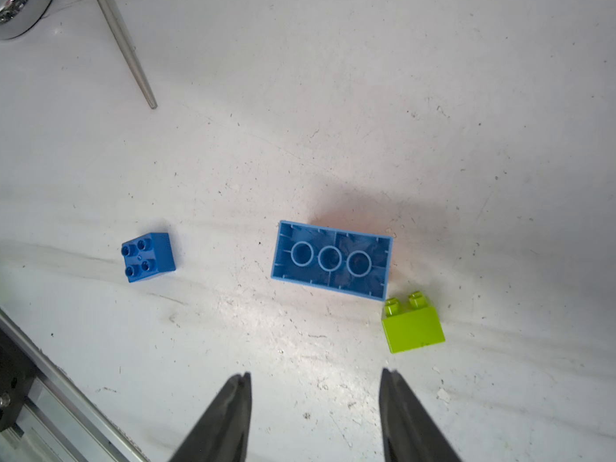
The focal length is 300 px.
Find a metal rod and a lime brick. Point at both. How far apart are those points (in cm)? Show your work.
Metal rod: pixel (117, 31), depth ≈ 27.8 cm
Lime brick: pixel (412, 326), depth ≈ 17.1 cm
Offset in the image plane ≈ 32.9 cm
Depth offset = 27.8 − 17.1 = 10.7 cm
Total distance = √(offset in the image plane² + depth offset²) = √(32.9² + 10.7²) = 34.6 cm
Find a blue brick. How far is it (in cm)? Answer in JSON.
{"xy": [332, 260], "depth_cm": 16.8}
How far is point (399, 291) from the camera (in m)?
0.20
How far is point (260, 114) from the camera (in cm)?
23.7
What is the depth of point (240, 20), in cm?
24.6
